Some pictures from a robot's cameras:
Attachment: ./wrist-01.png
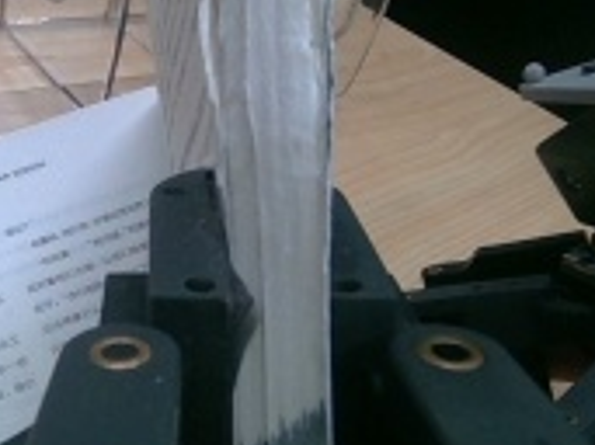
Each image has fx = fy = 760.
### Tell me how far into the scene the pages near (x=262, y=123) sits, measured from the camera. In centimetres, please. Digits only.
8.4

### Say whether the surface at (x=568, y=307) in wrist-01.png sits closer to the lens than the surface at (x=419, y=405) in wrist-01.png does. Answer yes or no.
No.

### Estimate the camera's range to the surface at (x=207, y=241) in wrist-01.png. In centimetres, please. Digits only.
9.2

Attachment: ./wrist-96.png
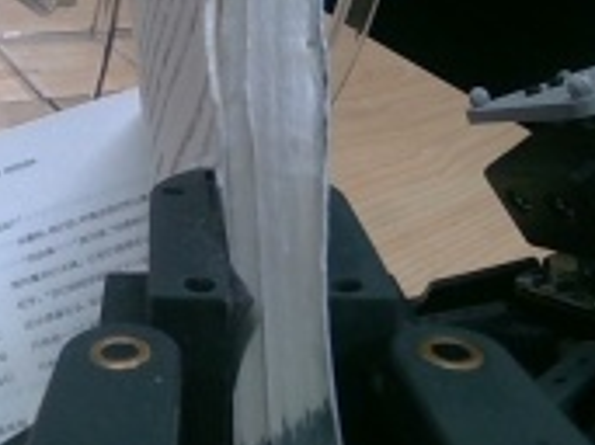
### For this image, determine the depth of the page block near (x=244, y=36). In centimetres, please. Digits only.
8.3

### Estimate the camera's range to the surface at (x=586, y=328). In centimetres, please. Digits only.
20.7

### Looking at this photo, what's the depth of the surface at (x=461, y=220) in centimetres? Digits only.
43.4

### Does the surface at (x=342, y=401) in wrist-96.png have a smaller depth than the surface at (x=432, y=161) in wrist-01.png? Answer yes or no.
Yes.

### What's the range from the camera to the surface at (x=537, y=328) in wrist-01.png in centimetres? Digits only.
21.4

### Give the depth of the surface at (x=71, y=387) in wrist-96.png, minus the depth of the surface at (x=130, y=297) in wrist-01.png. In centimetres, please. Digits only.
-2.4

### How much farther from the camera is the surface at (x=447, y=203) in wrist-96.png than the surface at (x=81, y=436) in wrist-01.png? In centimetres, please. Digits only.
38.2

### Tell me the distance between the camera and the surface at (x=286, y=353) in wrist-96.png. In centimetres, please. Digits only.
8.0

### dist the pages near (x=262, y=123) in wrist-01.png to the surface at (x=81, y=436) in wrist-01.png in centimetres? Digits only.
3.9

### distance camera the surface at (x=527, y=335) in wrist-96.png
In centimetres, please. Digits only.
21.1

